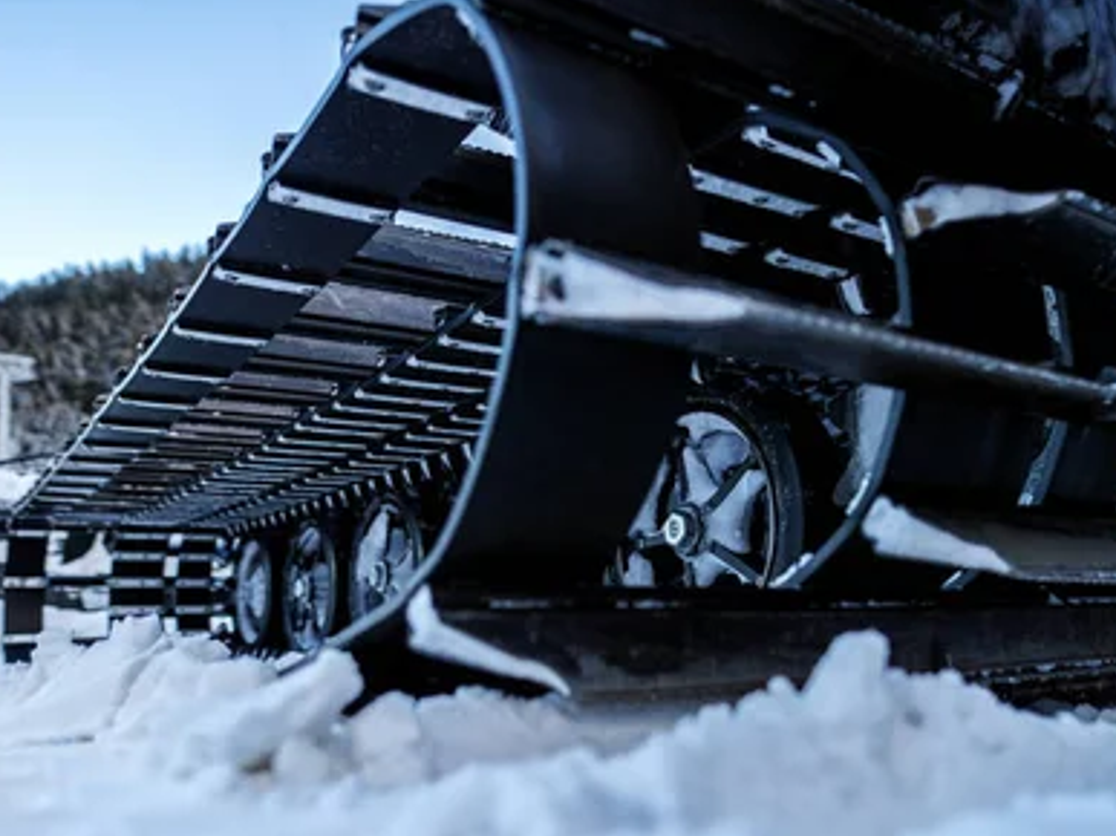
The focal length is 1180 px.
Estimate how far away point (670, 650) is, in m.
1.974
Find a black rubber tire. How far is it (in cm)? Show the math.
Location: (777, 494)
Edge pixels: (728, 580), (768, 410)
Size in pixels = √((768 - 728)² + (580 - 410)²) = 175 px
Physical size ≈ 45.0 cm
Distance = focal length · physical size / size in pixels = 1180 · 45.0 / 175 = 303.4 cm
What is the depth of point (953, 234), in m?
2.220
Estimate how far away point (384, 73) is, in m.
2.075
